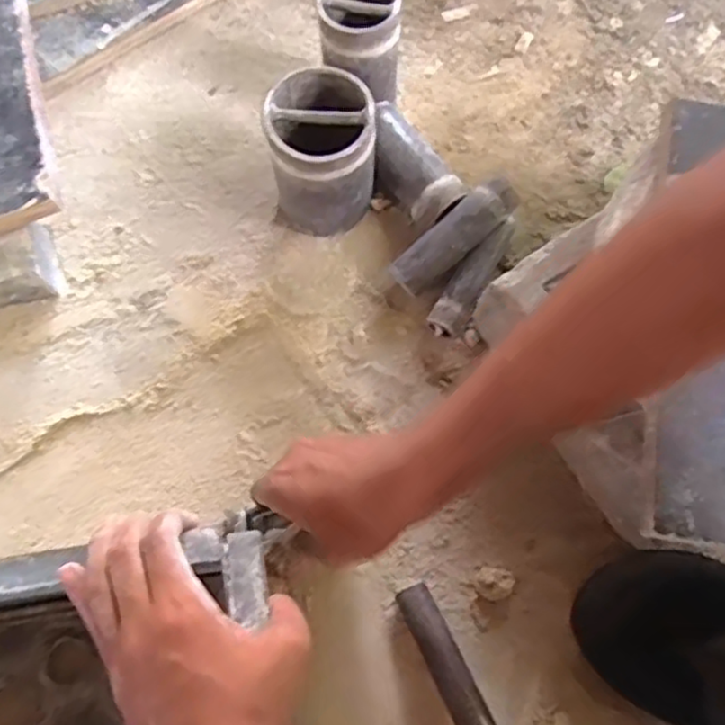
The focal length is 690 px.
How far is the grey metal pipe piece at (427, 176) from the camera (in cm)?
54.9
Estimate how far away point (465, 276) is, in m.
0.52
